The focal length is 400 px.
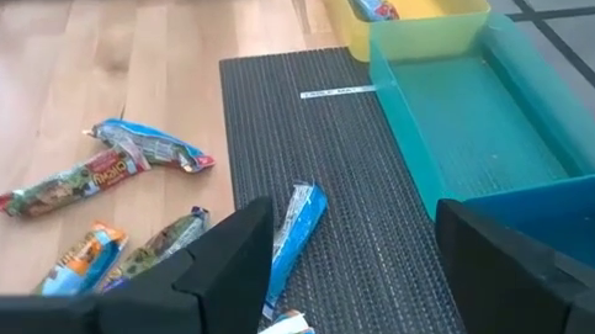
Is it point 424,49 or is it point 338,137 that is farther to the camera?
point 424,49

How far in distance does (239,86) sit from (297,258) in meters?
0.24

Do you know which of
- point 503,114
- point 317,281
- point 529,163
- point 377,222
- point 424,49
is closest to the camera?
point 317,281

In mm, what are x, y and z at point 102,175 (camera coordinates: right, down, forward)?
(-194, 8, 406)

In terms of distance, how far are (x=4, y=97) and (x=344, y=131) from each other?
41.5 centimetres

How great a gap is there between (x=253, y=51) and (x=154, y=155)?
0.21 meters

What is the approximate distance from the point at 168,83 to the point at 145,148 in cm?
12.4

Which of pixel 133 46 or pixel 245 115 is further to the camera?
pixel 133 46

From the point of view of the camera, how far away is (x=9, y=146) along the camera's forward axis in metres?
0.45

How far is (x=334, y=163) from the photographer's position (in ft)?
1.42

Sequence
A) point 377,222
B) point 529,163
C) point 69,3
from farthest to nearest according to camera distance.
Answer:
point 69,3 > point 529,163 > point 377,222

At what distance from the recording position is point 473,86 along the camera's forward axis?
1.641 ft

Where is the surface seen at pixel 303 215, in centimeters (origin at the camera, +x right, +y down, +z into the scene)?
(0.6, 4.4, 37.0)

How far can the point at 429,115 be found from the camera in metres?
0.47

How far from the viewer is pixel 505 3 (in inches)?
81.83

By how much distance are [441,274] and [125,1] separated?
1.942ft

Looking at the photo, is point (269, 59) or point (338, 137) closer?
point (338, 137)

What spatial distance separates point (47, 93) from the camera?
1.637ft

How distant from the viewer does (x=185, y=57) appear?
0.54 meters

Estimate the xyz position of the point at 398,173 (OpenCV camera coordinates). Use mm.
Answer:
(110, 7, 424)

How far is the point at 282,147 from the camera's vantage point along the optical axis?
0.45 meters

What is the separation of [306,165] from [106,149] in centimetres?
22.1

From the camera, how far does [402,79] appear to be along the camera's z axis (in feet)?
1.67
